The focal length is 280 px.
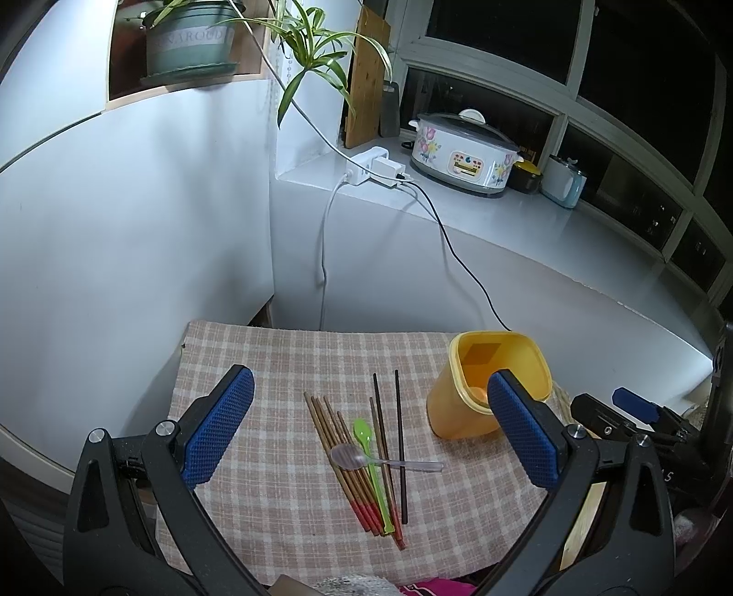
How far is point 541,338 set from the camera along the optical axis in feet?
1.707

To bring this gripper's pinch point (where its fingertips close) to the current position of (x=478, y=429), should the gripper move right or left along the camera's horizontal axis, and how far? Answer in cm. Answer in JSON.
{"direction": "right", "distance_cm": 15.4}

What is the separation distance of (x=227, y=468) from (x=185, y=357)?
19.6cm

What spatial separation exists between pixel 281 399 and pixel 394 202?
0.379 meters

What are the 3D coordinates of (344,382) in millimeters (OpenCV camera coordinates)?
(-36, 143, 417)

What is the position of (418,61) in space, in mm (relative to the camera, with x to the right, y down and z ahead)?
(194, -877, 813)

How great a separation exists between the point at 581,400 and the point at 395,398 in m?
0.305

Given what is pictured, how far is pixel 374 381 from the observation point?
425 mm

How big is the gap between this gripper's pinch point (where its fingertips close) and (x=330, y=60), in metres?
0.263

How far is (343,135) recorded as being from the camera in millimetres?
713

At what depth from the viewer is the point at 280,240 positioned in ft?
1.949

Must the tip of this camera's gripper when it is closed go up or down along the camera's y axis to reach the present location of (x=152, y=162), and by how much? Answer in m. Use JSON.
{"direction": "up", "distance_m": 0.185}

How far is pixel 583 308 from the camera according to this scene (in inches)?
17.47

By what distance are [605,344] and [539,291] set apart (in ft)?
0.823

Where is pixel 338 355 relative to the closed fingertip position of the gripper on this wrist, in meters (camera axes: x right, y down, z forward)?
(-0.048, 0.073, 0.320)

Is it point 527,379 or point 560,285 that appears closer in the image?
point 527,379

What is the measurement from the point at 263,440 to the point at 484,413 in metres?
0.283

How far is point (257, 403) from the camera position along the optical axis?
14.26 inches

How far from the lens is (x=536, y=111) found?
0.814m

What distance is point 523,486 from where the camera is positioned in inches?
12.06

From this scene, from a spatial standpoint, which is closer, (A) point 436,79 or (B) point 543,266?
(B) point 543,266

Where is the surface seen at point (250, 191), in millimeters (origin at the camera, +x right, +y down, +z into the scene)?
(-214, -178, 462)

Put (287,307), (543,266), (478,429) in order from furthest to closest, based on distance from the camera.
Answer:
(287,307)
(543,266)
(478,429)

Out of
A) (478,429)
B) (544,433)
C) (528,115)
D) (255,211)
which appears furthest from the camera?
(528,115)

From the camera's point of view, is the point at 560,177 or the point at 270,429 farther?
the point at 560,177

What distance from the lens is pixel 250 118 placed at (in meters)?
0.370

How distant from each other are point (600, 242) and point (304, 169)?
0.857 meters
